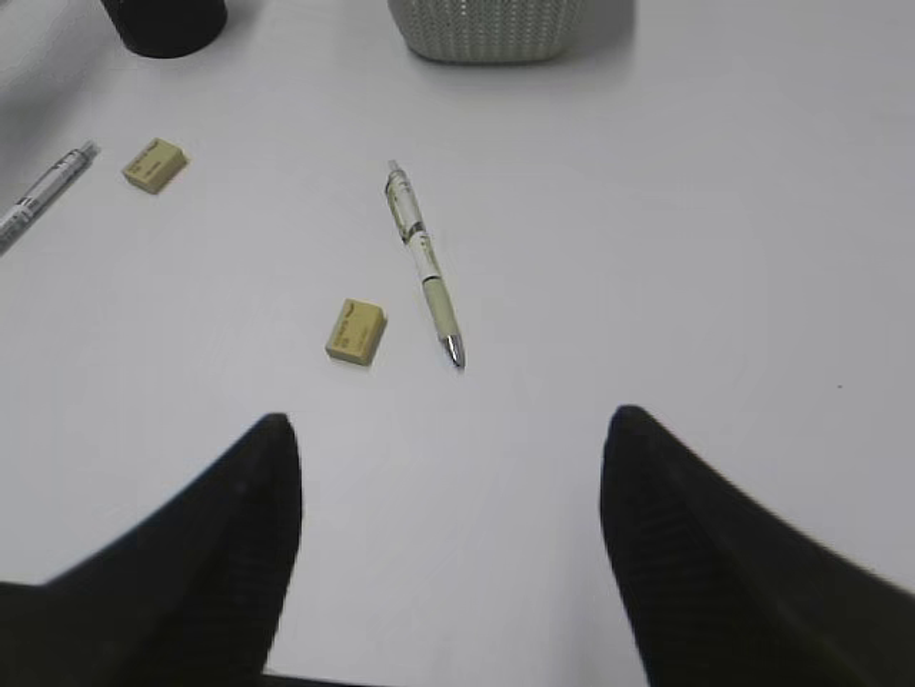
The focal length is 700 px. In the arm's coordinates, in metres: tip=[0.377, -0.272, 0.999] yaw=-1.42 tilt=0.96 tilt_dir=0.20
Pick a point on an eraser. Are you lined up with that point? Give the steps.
Eraser: at (353, 339)
Spot straight below the gripper: (480, 626)
Gap right in the picture: about -0.061 m
Gap up in the picture: about 0.138 m
Picture right, in the arm's axes = (cos(yaw), sin(yaw)) = (cos(-1.42), sin(-1.42)) = (0.150, -0.989)
Picture up, in the arm's axes = (-sin(yaw), cos(yaw)) = (0.989, 0.150)
Move = gap right * picture right + gap up * picture up = -0.061 * (0.150, -0.989) + 0.138 * (0.989, 0.150) = (0.127, 0.081) m
Target = tip + move = (0.377, -0.272) + (0.127, 0.081) = (0.504, -0.191) m
Length of the move = sqrt(0.127^2 + 0.081^2) = 0.151 m
Lined up (within 0.02 m)? 0.151 >= 0.02, so no
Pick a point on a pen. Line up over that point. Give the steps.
Pen: at (405, 208)
Spot straight below the gripper: (480, 626)
Gap right in the picture: about -0.036 m
Gap up in the picture: about 0.227 m
Picture right, in the arm's axes = (cos(yaw), sin(yaw)) = (cos(-1.42), sin(-1.42)) = (0.150, -0.989)
Picture up, in the arm's axes = (-sin(yaw), cos(yaw)) = (0.989, 0.150)
Move = gap right * picture right + gap up * picture up = -0.036 * (0.150, -0.989) + 0.227 * (0.989, 0.150) = (0.219, 0.070) m
Target = tip + move = (0.377, -0.272) + (0.219, 0.070) = (0.596, -0.202) m
Length of the move = sqrt(0.219^2 + 0.070^2) = 0.230 m
Lined up before moving (within 0.02 m)? 0.230 >= 0.02, so no
